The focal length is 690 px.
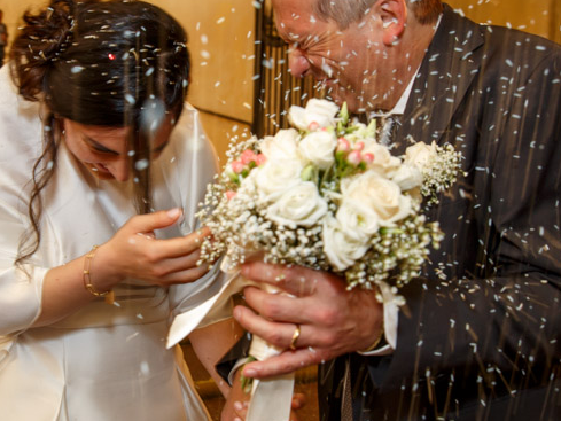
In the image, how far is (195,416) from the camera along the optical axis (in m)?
1.49

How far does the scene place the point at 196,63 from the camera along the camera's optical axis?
2.26m

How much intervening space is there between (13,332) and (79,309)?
5.1 inches

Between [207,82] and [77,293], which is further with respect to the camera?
[207,82]

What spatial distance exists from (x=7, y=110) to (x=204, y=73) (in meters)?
1.15

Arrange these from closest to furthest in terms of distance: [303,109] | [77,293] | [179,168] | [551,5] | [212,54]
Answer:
[303,109], [77,293], [179,168], [212,54], [551,5]

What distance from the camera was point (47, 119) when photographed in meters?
1.25

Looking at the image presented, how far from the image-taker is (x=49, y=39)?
1.19 m

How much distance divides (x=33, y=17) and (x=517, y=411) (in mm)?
1064

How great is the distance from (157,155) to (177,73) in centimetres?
18

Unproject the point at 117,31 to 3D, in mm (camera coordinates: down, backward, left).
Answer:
(-306, -1152, 279)

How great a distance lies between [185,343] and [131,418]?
107 cm

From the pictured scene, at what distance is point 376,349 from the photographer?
0.97 m

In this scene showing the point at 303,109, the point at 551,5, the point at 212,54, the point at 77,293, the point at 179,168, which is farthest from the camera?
the point at 551,5

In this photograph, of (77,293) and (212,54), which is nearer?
(77,293)

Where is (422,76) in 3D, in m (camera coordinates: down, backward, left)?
(-0.22, -1.14, -0.23)

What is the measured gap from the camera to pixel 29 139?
4.08ft

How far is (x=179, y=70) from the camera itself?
1205 millimetres

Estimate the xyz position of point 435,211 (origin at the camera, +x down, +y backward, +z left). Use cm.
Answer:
(0, -110, -24)

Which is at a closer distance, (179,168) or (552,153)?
(552,153)

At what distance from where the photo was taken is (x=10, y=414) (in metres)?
1.26

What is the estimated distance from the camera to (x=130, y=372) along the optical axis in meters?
1.34

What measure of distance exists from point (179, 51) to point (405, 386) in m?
0.67
